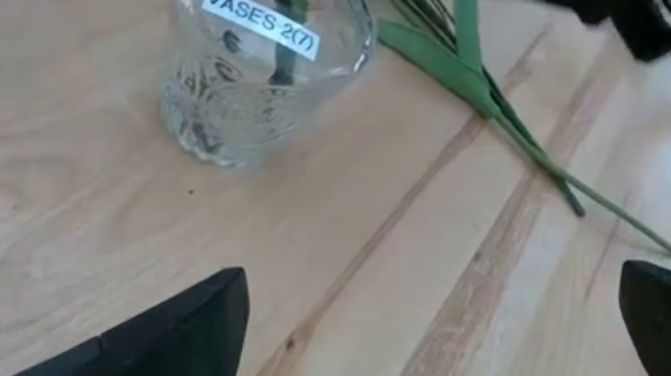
what is distance between the vase @ (257, 47) and the point at (238, 294)
No need to be exact.
Approximately 8 cm

what is distance between the point at (413, 18) and the point at (354, 241)
No need to be exact.
Approximately 16 cm

what is distance between the point at (288, 175) and the point at (603, 100)
No need to be exact.
Approximately 27 cm

